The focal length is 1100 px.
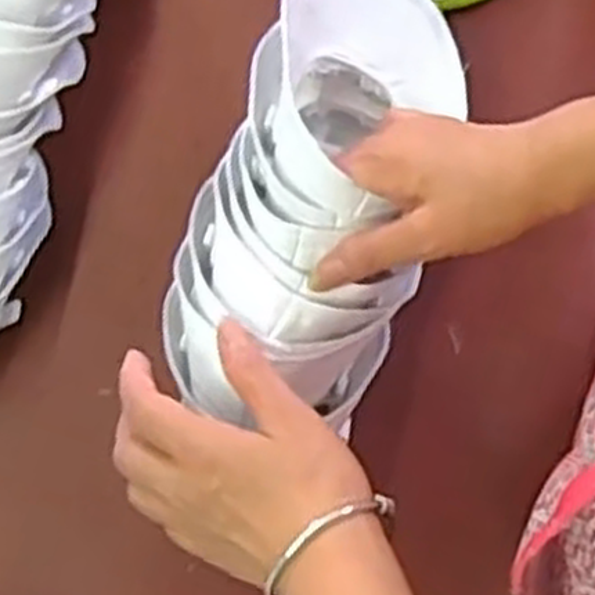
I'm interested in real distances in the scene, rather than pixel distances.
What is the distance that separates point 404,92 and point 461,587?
0.284 meters

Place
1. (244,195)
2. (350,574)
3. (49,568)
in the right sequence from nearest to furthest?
1. (350,574)
2. (244,195)
3. (49,568)

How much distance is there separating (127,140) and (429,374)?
0.755ft

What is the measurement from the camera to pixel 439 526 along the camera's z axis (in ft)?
2.110

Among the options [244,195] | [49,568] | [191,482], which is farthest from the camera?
[49,568]

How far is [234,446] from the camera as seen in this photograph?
503mm

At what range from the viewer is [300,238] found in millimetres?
550

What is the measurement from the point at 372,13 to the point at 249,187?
4.95 inches

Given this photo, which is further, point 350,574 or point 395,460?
point 395,460

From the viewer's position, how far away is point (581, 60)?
652 mm

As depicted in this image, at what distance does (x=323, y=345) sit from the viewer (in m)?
0.558

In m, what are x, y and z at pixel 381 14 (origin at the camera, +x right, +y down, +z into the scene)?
(0.047, -0.158, 0.605)

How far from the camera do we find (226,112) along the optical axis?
0.694m

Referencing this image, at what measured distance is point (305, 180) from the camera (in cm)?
54.7

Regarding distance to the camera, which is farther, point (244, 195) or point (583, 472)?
point (244, 195)

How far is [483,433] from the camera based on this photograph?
643 millimetres

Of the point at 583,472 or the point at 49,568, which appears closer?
the point at 583,472

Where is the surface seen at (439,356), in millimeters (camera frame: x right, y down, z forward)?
(82, 34, 641)

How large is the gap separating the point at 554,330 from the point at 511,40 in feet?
0.574

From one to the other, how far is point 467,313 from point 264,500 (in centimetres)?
20.0

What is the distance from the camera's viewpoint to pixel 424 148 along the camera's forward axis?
0.523m

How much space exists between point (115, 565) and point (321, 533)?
20.2 centimetres

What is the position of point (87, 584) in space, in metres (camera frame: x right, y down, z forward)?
(-0.118, 0.161, 0.629)
